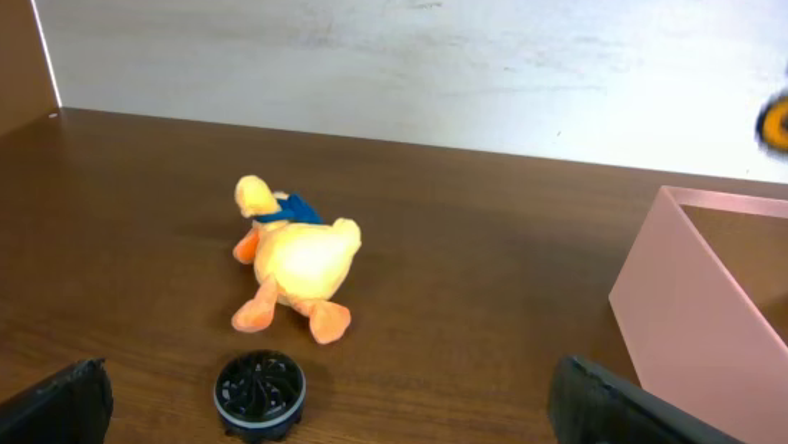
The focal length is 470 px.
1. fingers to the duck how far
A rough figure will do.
23cm
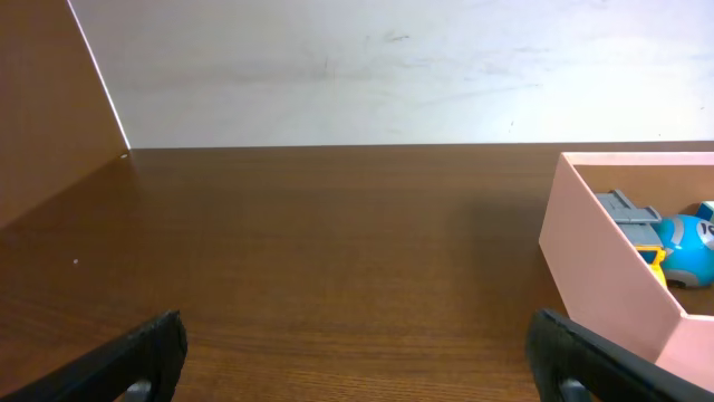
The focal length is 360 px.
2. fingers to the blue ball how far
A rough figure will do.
33cm
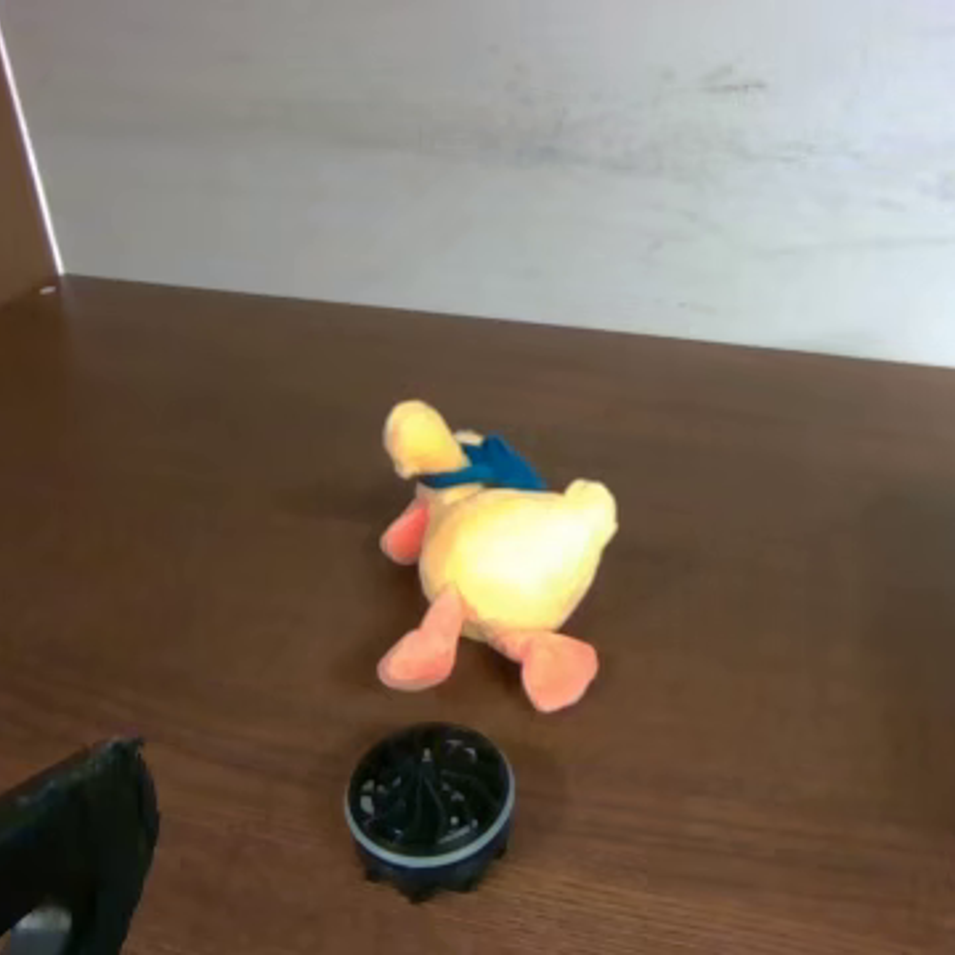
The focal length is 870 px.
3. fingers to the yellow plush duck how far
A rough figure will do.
23cm
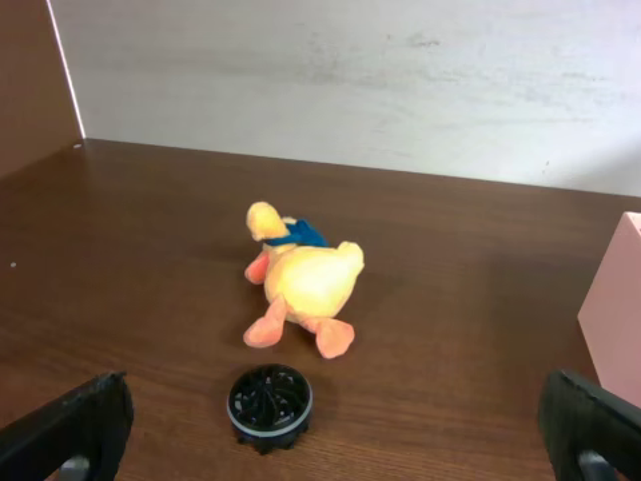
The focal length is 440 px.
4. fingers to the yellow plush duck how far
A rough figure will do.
23cm
